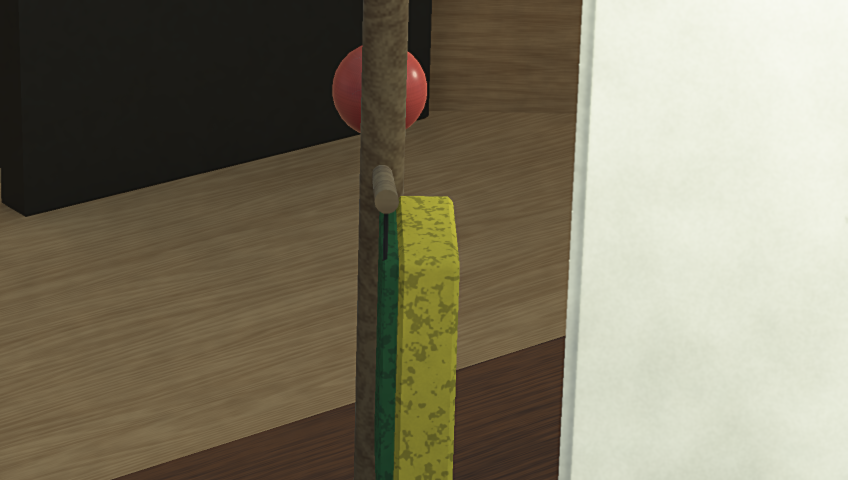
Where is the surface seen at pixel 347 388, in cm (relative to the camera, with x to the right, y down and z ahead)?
(-8.3, 16.2, 305.0)

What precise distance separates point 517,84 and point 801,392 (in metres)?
3.278

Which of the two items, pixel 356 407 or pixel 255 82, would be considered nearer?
pixel 356 407

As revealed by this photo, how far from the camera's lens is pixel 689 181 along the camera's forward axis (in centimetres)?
59.6

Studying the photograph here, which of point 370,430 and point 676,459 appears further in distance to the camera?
point 370,430

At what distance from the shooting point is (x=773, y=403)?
60.9cm

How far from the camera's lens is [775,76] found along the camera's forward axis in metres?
0.582

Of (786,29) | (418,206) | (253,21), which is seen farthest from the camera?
(253,21)

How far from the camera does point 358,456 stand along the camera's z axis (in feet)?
3.991

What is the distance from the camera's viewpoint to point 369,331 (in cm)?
119.1

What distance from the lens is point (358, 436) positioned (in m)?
1.213

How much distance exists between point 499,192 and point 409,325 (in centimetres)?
259.2

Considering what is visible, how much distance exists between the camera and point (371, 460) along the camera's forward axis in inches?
47.76

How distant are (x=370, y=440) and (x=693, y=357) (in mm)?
608

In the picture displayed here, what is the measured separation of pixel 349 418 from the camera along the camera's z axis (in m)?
1.528

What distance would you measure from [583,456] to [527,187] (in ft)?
9.850

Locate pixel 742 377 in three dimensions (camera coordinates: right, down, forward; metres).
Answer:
(0.069, 0.030, 0.609)
